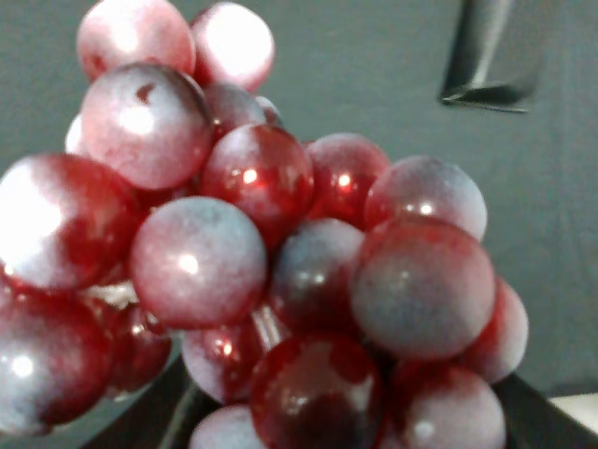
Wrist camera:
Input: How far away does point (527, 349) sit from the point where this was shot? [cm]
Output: 42.1 cm
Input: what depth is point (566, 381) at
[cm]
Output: 43.7 cm
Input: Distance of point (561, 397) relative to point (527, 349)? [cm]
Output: 5.3 cm
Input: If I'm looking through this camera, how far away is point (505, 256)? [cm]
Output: 40.6 cm
